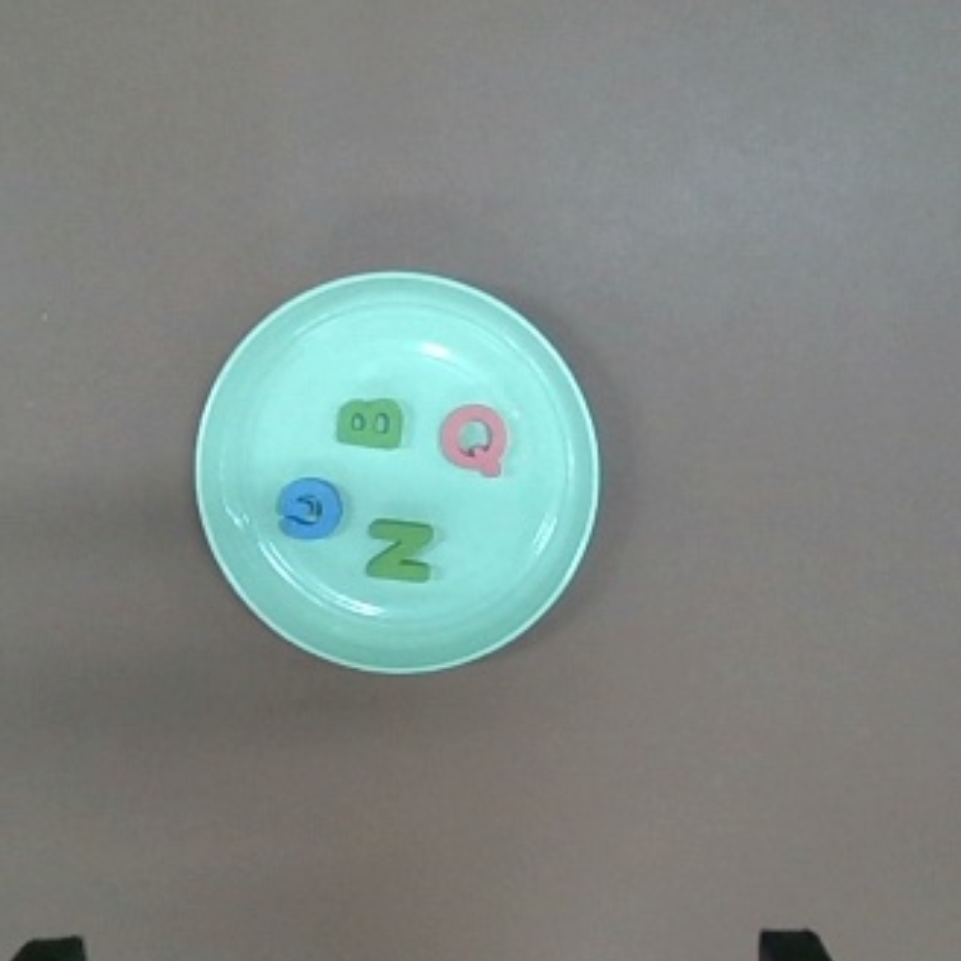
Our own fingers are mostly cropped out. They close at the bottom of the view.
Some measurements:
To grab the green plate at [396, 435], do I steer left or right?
left

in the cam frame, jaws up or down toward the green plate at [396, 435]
up

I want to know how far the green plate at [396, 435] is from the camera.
57.3 centimeters

